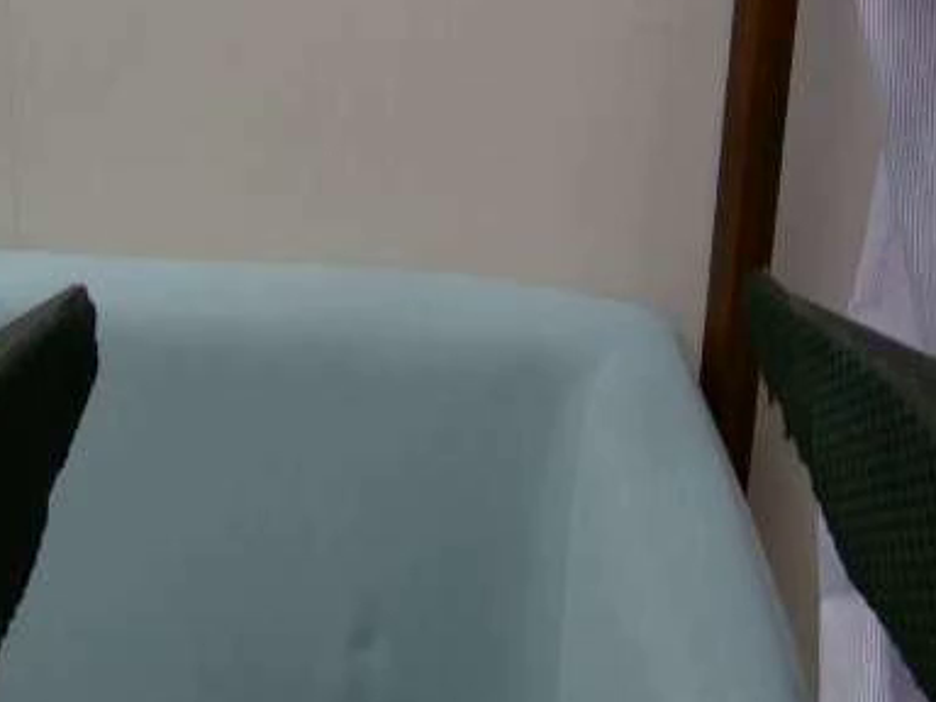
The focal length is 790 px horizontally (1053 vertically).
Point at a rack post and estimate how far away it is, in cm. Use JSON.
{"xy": [764, 96], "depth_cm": 69.5}
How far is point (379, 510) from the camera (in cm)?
71.0
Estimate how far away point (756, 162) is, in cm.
69.8
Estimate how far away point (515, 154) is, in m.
0.716
